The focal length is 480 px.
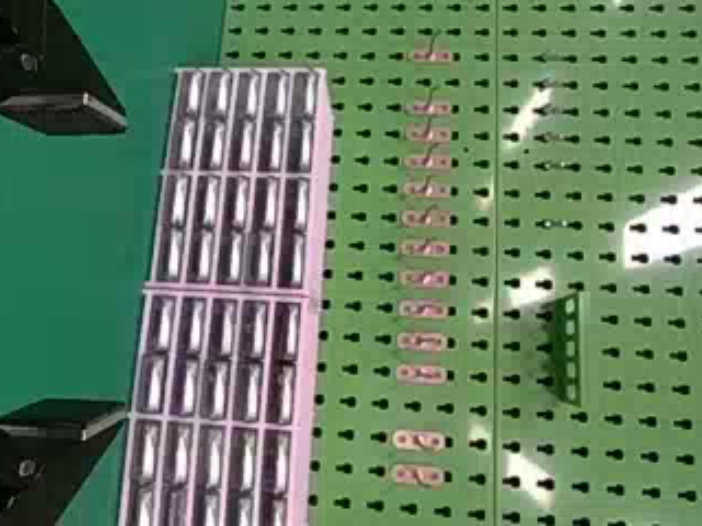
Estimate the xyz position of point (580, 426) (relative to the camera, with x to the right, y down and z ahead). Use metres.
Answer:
(0.340, 0.243, 0.707)

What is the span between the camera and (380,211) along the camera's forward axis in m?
0.79

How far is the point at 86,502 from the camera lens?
1.677 ft

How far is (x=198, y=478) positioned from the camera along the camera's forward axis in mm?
573

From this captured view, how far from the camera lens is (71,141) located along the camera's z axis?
1.526ft

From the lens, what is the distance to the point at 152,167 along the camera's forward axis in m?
0.63

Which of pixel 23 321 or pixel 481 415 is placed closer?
pixel 23 321

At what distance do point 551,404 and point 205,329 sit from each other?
518 millimetres

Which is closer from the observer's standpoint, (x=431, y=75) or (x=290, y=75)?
(x=290, y=75)

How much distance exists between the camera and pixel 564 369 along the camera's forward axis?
686mm

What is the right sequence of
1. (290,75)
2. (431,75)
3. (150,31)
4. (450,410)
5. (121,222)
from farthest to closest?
(431,75) → (450,410) → (290,75) → (150,31) → (121,222)

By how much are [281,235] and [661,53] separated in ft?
2.38

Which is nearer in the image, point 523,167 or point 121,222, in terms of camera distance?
point 121,222

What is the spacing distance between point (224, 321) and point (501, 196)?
0.48 metres

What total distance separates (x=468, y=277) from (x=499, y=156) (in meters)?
0.21

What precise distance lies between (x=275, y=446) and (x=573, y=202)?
592 mm

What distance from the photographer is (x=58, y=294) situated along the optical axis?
17.87 inches

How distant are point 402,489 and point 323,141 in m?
0.54

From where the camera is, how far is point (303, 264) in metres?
0.62

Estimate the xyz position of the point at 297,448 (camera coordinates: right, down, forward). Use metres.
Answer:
(-0.070, 0.240, 0.609)

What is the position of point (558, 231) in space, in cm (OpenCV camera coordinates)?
(33.2, -5.1, 76.8)

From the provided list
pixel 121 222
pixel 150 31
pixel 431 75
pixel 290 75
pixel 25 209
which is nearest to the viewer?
pixel 25 209

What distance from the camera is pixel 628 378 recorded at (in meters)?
0.72
